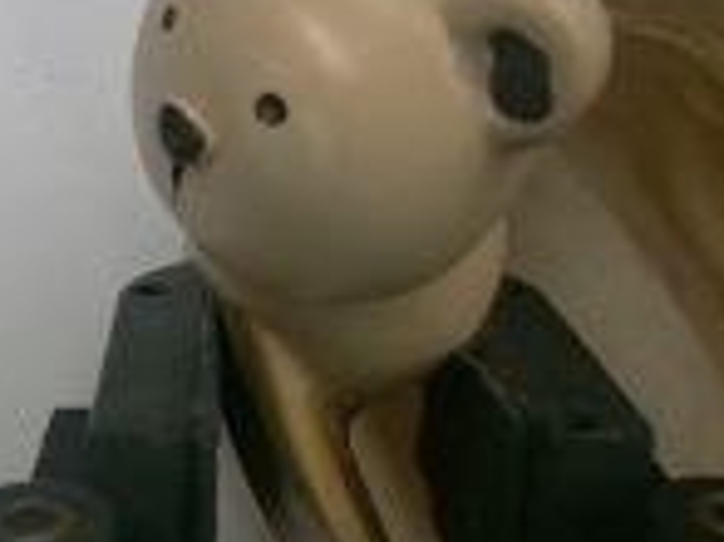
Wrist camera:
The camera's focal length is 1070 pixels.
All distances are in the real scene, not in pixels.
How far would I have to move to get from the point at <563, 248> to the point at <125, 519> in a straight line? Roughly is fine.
0.11 m
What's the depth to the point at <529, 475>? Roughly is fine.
0.08 m
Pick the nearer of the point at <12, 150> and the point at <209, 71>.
the point at <209, 71>
